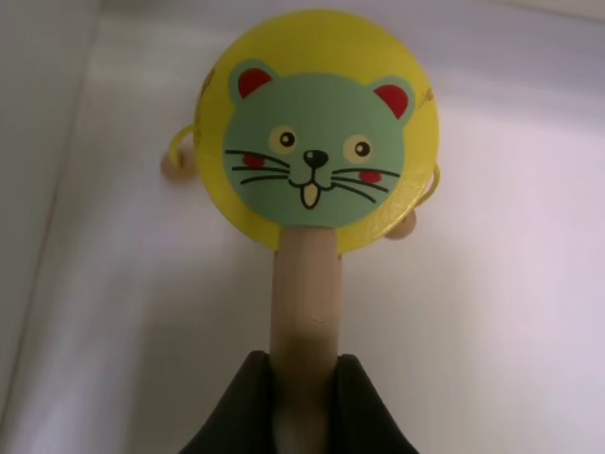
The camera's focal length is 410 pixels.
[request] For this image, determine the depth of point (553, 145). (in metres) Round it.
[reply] 0.17 m
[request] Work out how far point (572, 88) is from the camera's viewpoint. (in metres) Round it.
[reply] 0.18 m
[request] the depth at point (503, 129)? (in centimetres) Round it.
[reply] 16 cm
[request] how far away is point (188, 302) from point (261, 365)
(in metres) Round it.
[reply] 0.04 m
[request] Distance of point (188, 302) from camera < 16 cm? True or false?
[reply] true
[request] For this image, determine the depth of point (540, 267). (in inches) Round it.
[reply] 6 in
